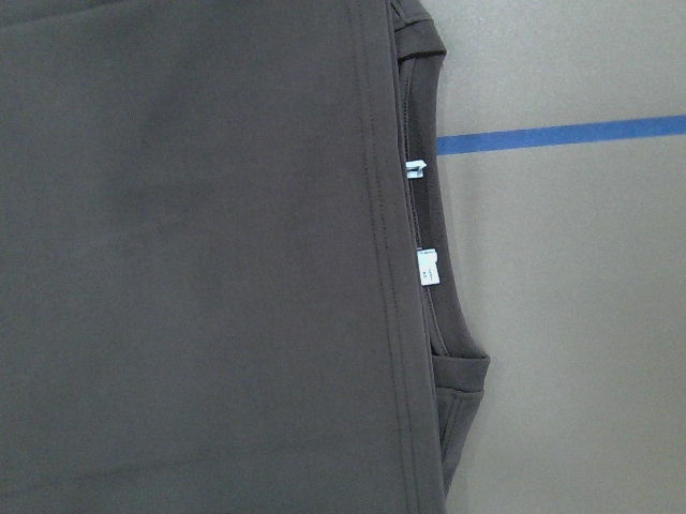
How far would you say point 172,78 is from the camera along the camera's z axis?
11.17 inches

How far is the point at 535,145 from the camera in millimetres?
268

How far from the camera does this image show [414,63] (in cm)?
26.7

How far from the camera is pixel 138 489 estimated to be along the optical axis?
0.290 meters

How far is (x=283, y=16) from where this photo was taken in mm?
276

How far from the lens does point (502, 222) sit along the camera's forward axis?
27.0 centimetres

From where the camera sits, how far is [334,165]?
27.5 centimetres

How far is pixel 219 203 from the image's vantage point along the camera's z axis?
283mm

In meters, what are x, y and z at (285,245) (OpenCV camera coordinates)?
(-0.033, -0.005, 0.279)

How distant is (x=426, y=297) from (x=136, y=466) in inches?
7.70

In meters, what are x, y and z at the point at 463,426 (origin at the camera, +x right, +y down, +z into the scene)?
(0.065, 0.094, 0.270)

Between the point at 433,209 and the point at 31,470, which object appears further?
the point at 31,470

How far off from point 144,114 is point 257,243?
10.0cm

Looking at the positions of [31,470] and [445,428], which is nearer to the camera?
[445,428]

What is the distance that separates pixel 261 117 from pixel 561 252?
18.1 cm

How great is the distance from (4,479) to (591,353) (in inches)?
13.79

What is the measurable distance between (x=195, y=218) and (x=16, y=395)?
0.154 metres

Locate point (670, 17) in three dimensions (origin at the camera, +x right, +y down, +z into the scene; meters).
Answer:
(0.172, -0.126, 0.260)

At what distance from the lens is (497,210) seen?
270 mm

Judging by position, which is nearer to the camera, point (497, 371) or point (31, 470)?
point (497, 371)

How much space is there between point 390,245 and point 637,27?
17.4 centimetres
